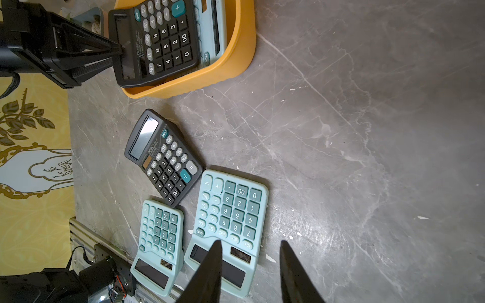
Q1. As seen in the frame, should the black calculator @ (157,148) be carried up or down to reach the light-blue calculator @ (233,198)?
A1. down

Q2. Look at the black calculator @ (157,148): is the light-blue calculator @ (233,198) to its left or its right in the photo?
A2. right

Q3. Would moving the gripper ahead by 0.31 m leave its fingertips short of the light-blue calculator @ (233,198)? Yes or no?
A3. no

